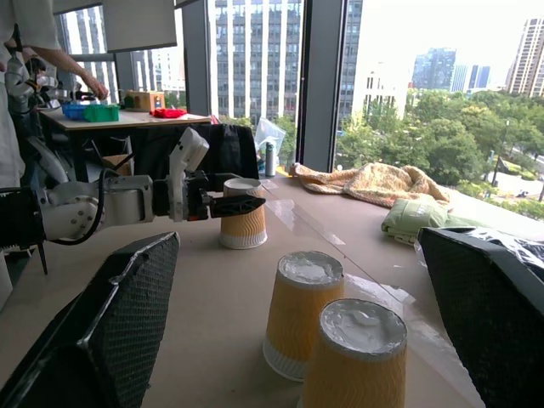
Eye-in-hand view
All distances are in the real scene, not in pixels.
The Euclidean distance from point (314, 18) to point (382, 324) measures 1290 millimetres.
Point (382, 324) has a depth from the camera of 209 millimetres.
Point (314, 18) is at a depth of 1240 millimetres.
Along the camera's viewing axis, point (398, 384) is 194 millimetres out.
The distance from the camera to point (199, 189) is 435 millimetres.
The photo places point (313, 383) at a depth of 212 millimetres.
